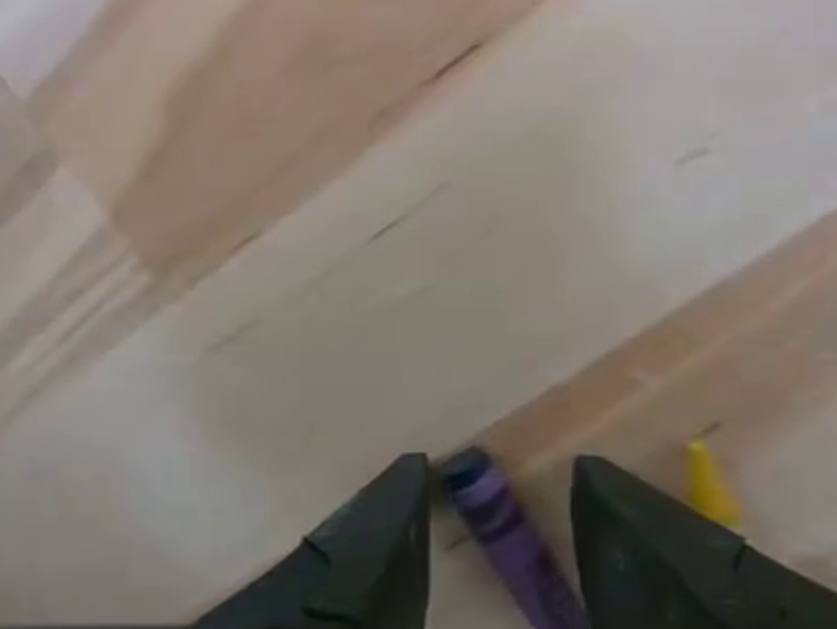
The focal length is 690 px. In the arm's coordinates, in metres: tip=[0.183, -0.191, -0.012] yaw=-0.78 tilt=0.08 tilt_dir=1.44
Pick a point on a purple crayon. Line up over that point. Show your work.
Purple crayon: at (513, 551)
Where the gripper would land: (505, 485)
Error right in the image ≈ 0.001 m
Error up in the image ≈ -0.008 m
Image right, in the arm's axes = (cos(yaw), sin(yaw)) = (cos(-0.78), sin(-0.78)) = (0.711, -0.703)
Image up, in the arm's axes = (-sin(yaw), cos(yaw)) = (0.703, 0.711)
Move = error right × image right + error up × image up = 0.001 × (0.711, -0.703) + (-0.008) × (0.703, 0.711) = (-0.005, -0.006) m
New position = tip + move = (0.183, -0.191) + (-0.005, -0.006) = (0.178, -0.197) m
Distance to move = √((-0.005)² + (-0.006)²) = 0.008 m
Lined up before moving (within 0.02 m)? 0.008 < 0.02, so yes
